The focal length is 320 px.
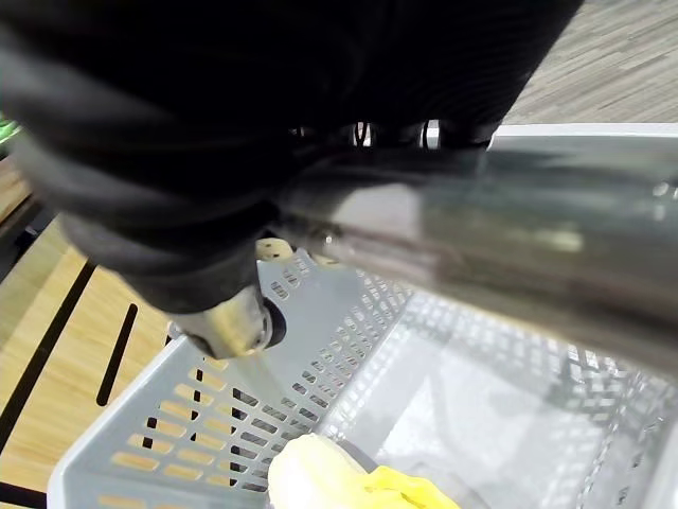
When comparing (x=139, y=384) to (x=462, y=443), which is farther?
(x=462, y=443)

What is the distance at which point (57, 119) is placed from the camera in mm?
43

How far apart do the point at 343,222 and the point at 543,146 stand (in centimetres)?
15.9

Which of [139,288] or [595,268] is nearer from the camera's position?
[595,268]

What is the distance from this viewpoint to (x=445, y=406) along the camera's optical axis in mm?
302

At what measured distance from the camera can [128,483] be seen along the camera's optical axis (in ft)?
0.665

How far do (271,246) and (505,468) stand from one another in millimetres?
279

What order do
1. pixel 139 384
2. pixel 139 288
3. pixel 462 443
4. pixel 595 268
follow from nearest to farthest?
pixel 595 268
pixel 139 288
pixel 139 384
pixel 462 443

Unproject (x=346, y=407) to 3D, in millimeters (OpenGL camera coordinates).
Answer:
(17, -143, -325)

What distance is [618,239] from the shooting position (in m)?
0.040

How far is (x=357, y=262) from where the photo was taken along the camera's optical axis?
69mm

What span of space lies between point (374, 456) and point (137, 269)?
0.302 meters

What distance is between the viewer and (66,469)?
7.10 inches

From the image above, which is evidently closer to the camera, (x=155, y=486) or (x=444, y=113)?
(x=444, y=113)

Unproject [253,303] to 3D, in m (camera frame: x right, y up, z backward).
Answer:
(-0.021, -0.010, -0.089)

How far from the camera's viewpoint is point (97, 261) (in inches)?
2.44

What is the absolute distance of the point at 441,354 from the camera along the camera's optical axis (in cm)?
32.3

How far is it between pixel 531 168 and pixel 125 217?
2.60 inches

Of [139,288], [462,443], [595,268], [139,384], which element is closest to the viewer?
[595,268]

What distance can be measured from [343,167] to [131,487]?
248 mm

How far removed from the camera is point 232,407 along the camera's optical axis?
0.244 meters

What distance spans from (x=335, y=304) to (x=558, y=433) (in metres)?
0.208

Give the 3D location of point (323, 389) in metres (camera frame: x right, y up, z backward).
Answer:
(-0.007, -0.119, -0.312)
